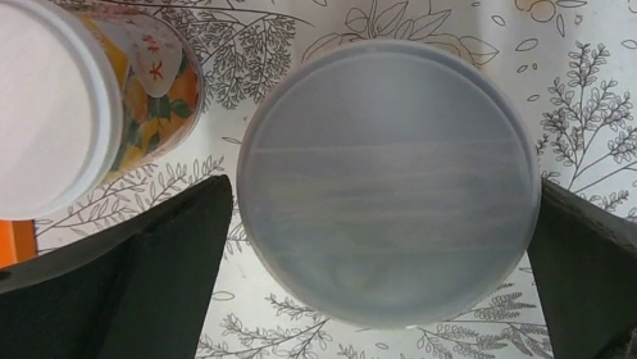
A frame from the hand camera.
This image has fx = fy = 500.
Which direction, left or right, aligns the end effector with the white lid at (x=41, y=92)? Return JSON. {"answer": "left"}
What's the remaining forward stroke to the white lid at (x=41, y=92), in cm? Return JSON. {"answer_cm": 1.2}
